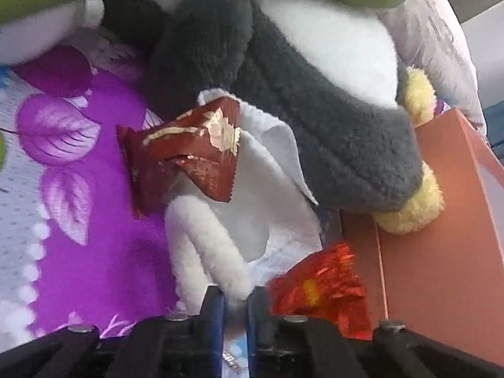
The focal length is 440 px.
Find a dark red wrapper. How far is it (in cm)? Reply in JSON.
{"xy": [181, 159], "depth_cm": 20.2}
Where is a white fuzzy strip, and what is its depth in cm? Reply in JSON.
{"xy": [205, 250], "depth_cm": 15.7}
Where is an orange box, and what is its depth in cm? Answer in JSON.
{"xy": [441, 273], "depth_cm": 26.6}
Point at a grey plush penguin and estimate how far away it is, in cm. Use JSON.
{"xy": [284, 86], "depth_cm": 22.3}
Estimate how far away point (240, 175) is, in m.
0.224
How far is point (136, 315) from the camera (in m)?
0.192
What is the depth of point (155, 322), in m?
0.100
